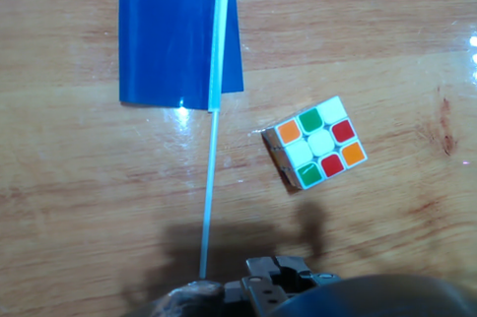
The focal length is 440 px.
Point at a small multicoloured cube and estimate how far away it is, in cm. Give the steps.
Location: (316, 150)
Edges: (299, 113), (329, 177)
Apparent size = √((329 − 299)² + (177 − 113)²) = 71 px
True size ≈ 5.5 cm
Depth = focal length × true size ÷ apparent size = 440 × 5.5 ÷ 71 = 34.1 cm
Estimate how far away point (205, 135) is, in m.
0.395
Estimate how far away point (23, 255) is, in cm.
39.4
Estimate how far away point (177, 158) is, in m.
0.395
